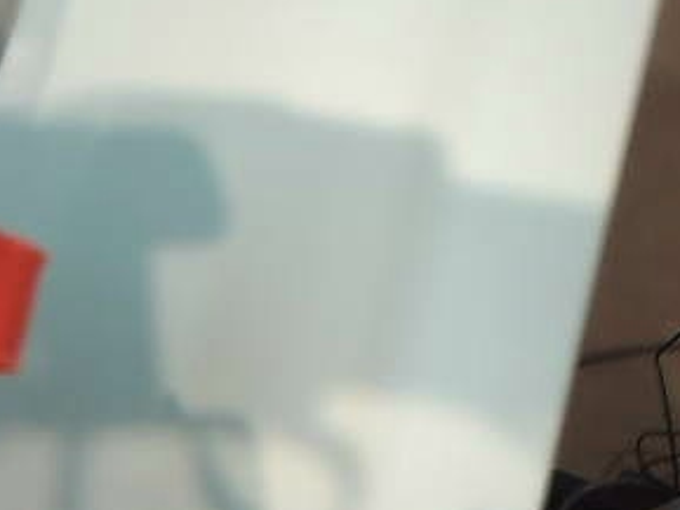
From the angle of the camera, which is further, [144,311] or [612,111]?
[612,111]

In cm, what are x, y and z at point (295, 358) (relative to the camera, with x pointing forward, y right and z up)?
(25.6, -1.1, -2.5)

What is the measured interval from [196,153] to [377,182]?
0.154 ft

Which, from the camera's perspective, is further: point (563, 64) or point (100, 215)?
point (563, 64)

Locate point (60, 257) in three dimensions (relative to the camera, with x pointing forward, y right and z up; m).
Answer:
(0.251, -0.066, -0.001)

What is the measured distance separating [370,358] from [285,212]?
0.140 ft

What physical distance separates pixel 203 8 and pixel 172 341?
0.301 feet

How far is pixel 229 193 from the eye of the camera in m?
0.267

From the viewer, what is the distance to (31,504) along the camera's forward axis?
0.230 m

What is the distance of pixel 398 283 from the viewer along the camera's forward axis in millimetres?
270

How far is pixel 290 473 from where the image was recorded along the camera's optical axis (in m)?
0.246

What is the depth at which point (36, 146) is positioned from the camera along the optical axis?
259mm

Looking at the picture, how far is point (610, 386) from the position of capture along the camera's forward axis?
3.295ft

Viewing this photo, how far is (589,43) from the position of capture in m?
0.311

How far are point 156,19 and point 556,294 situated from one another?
0.413 ft

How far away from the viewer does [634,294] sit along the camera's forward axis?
1019 mm

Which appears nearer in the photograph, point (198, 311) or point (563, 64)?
point (198, 311)

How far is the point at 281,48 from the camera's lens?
0.286 m

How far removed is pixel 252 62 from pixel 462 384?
0.327 ft

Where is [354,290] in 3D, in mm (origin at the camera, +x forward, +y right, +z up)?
(266, 4, -9)
